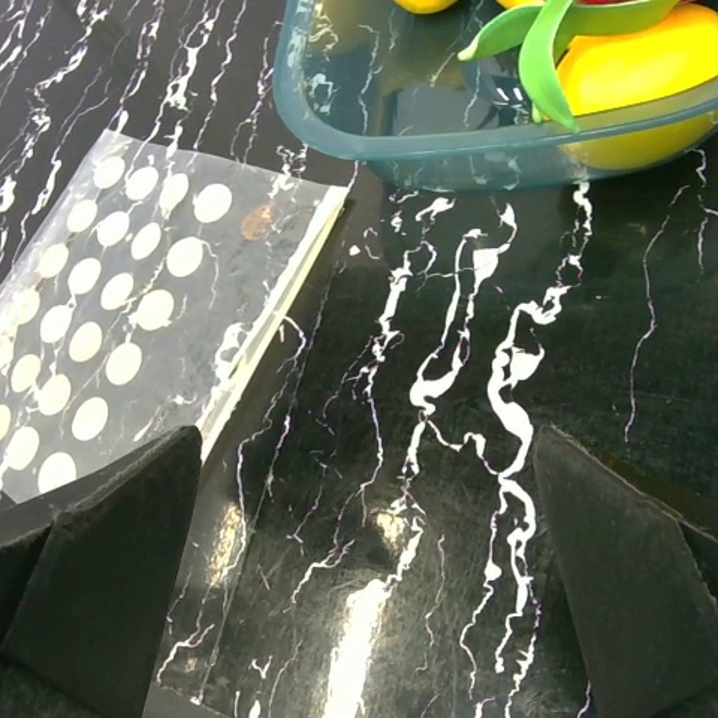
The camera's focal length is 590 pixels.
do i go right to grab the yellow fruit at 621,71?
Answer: Yep.
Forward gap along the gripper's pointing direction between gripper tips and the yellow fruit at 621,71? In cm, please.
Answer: 16.4 cm.
